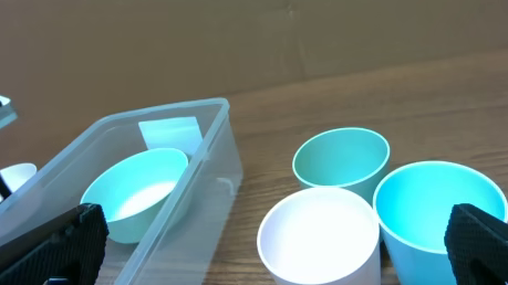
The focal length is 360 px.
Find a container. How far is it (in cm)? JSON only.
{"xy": [159, 265], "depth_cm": 24.8}
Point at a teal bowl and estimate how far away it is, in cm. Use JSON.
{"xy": [133, 188], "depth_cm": 43.3}
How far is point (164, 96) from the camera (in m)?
0.714
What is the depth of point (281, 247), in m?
0.229
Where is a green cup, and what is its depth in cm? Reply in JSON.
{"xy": [342, 159], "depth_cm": 32.7}
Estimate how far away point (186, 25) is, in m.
0.636
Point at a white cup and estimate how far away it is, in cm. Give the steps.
Position in the image: (320, 229)
Endpoints: (257, 240), (379, 240)
Span in the image = 379 - 257 = 122 px
Physical span: about 7.4 cm
Distance from the camera = focal length * physical span / span in the image = 360 * 7.4 / 122 = 21.8 cm
